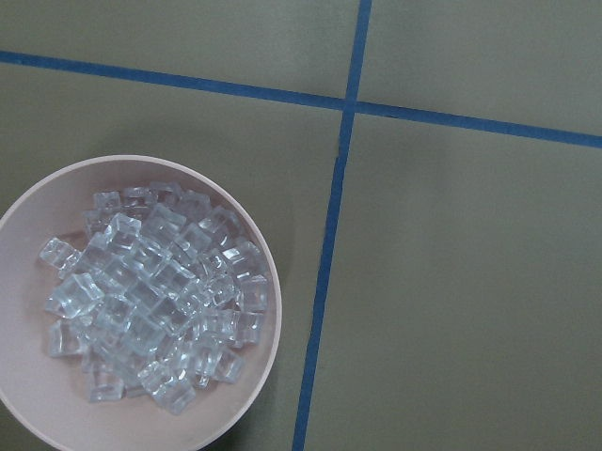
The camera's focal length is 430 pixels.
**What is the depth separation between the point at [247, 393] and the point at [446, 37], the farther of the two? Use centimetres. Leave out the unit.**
8.2

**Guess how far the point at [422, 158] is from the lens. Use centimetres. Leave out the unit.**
37.5

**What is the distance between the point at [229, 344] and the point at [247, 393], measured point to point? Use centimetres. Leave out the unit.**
4.7

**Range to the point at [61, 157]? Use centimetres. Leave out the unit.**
37.9

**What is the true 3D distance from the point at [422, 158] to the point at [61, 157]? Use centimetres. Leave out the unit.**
31.3

